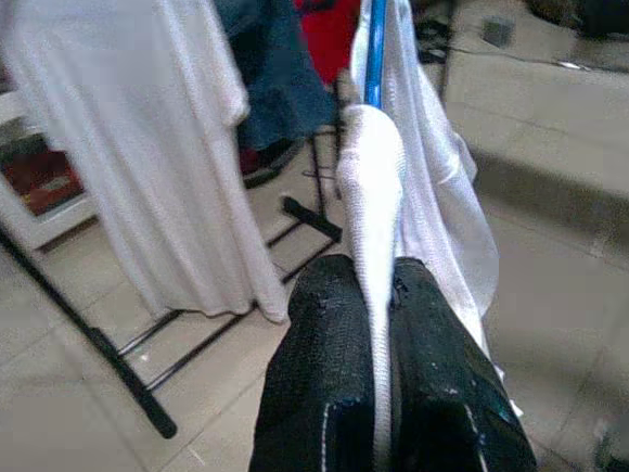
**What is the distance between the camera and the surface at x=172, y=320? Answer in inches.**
45.0 in.

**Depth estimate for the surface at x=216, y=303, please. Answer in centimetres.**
113.4 cm.

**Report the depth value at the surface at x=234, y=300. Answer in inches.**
43.9 in.

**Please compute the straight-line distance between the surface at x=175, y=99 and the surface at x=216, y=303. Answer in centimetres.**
54.9 cm.

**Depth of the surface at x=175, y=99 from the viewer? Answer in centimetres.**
76.9 cm.

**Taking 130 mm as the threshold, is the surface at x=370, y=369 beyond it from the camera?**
Nope.

